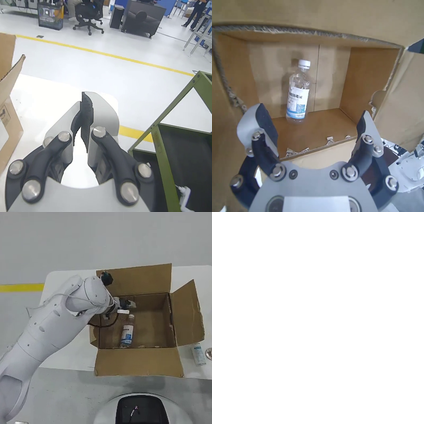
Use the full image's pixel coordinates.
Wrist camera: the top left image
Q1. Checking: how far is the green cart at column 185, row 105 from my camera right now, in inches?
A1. 68.7 inches

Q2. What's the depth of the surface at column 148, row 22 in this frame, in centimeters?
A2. 298.0 centimeters

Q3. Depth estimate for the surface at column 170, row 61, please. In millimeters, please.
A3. 2573 millimeters

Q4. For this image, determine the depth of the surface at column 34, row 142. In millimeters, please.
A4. 346 millimeters

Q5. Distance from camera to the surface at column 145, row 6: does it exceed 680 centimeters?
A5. No

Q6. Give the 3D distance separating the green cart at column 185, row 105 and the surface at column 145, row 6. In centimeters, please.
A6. 236.4 centimeters

